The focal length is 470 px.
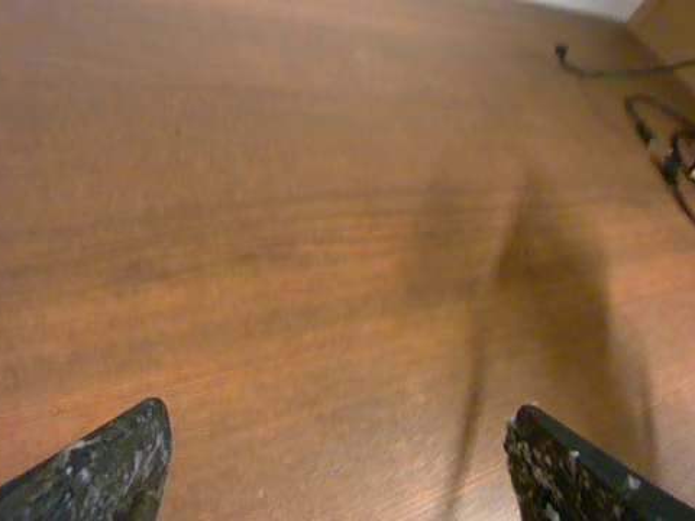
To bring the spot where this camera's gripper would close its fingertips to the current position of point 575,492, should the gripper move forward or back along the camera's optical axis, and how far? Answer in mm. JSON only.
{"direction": "back", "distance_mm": 23}

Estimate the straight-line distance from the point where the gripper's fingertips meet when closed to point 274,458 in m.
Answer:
0.167

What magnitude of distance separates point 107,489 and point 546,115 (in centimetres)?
61.2

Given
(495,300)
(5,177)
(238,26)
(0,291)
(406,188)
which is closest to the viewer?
(0,291)

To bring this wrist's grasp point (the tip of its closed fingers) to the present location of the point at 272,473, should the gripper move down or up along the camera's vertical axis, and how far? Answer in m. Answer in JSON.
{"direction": "down", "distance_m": 0.075}

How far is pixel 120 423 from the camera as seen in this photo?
0.081 metres

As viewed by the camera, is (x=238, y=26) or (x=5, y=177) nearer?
(x=5, y=177)

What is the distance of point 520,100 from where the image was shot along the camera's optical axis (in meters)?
0.566

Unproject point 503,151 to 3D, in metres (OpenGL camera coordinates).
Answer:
(0.162, 0.114, -0.490)

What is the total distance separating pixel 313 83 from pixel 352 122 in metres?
0.054

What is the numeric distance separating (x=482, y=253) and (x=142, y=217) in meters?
0.259

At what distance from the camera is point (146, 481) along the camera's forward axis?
0.087 metres

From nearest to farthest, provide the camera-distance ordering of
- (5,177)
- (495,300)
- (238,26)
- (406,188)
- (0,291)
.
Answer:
1. (0,291)
2. (5,177)
3. (495,300)
4. (406,188)
5. (238,26)

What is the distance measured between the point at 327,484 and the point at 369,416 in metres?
0.046

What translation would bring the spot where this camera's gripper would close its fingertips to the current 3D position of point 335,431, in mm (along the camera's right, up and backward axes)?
(-6, -62, -167)

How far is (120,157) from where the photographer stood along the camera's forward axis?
30.9 cm

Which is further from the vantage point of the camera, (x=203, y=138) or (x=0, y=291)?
(x=203, y=138)

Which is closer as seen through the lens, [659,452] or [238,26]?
[659,452]

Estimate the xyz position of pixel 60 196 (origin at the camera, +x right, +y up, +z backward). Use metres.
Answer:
(-0.171, 0.038, -0.279)

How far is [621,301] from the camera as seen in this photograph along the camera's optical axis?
424 mm

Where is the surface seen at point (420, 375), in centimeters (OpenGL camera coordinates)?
(4.7, -7.4, -30.3)

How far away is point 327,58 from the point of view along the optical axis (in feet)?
1.514

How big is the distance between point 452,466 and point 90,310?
222 millimetres

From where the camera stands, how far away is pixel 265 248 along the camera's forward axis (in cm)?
31.3

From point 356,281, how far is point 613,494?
266mm

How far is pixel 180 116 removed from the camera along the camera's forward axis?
13.74 inches

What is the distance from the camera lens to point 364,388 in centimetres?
28.3
